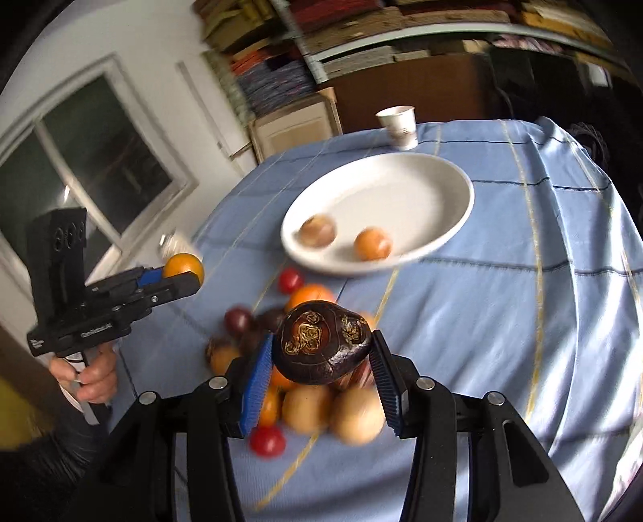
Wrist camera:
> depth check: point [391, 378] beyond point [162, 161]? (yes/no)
No
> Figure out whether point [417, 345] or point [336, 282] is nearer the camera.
Point [417, 345]
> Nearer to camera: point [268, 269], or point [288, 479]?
Point [288, 479]
